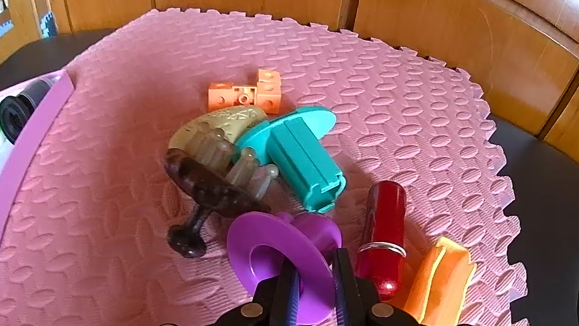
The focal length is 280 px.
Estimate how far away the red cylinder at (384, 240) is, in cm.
15.7
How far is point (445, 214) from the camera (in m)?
0.191
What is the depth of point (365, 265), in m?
0.139
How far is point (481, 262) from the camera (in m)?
0.168
